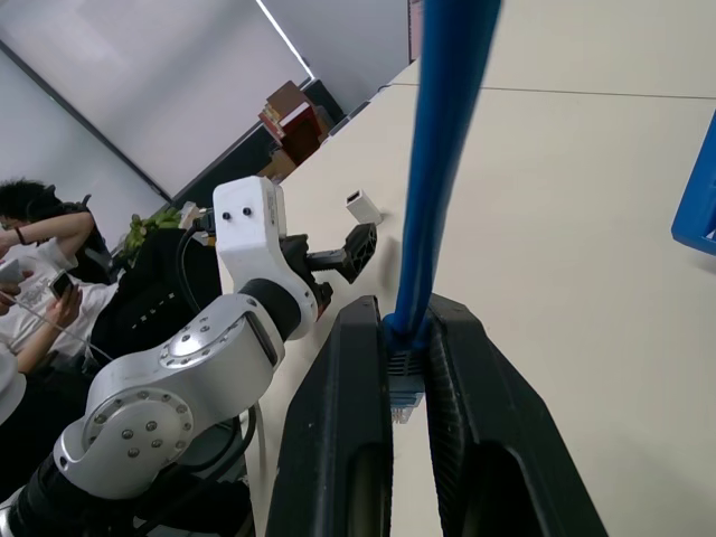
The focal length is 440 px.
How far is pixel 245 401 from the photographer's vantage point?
253 millimetres

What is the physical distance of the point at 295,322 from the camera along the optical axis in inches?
11.49

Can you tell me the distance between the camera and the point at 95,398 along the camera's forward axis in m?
0.24

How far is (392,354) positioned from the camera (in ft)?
0.27

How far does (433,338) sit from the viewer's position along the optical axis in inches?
3.06

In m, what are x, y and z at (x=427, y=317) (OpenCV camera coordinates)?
(0.014, 0.009, 0.081)

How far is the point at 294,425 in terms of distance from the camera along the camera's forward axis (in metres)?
0.06

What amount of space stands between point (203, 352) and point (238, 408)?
4.0 cm

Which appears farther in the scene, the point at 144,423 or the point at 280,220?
the point at 280,220

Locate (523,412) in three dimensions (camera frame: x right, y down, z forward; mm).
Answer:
(24, 20, 62)

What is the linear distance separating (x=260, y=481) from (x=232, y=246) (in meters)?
0.16

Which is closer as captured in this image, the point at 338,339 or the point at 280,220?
the point at 338,339

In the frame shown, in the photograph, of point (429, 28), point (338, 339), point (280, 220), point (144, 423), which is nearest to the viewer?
point (429, 28)

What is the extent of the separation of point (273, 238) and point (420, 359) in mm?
216

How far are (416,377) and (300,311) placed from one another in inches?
8.35

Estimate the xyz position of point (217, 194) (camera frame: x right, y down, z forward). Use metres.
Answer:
(-0.091, -0.050, 0.296)

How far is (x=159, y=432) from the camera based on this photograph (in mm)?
236

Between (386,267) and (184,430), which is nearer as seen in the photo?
(184,430)

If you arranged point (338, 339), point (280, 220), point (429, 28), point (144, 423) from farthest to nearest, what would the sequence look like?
point (280, 220) > point (144, 423) > point (338, 339) > point (429, 28)

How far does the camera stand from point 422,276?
0.07 meters

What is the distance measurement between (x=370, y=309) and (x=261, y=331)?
18.3 centimetres

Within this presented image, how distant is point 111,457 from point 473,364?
9.22 inches

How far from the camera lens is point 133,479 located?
240 mm
